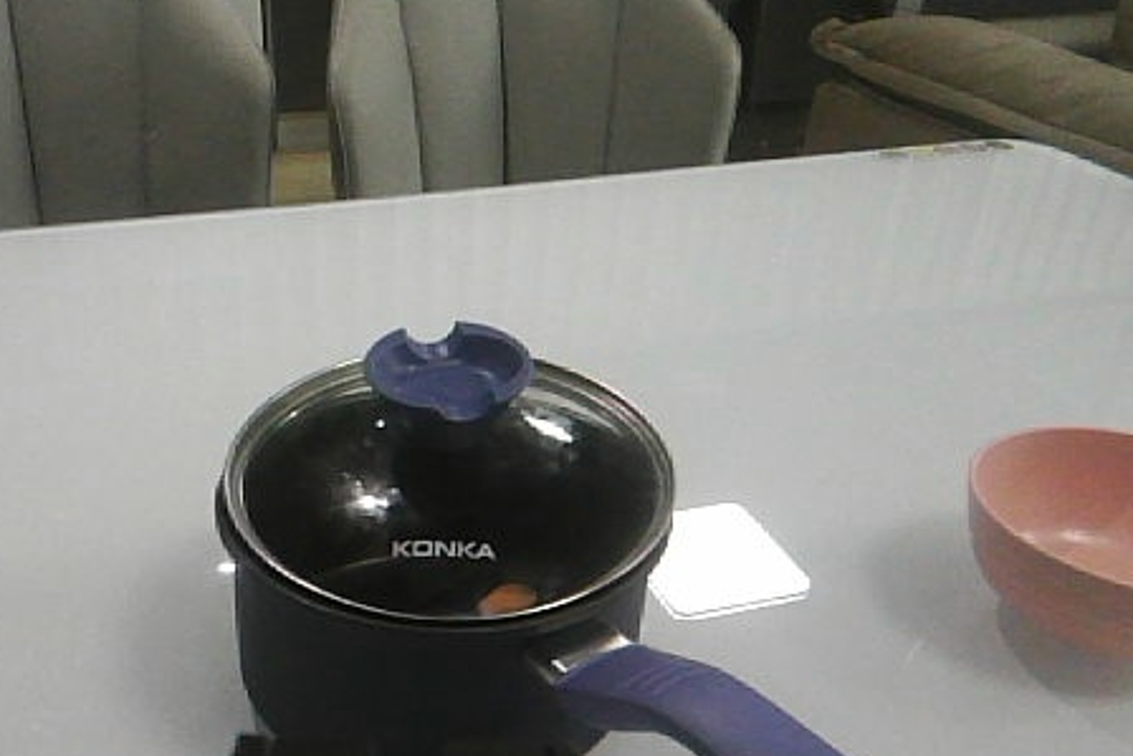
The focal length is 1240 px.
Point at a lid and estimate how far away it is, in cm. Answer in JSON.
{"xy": [448, 481], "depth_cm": 43.5}
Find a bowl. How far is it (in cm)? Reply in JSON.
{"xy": [1091, 519], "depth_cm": 58.3}
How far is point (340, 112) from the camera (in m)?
1.29
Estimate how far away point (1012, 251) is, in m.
0.92
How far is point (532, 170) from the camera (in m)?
1.49
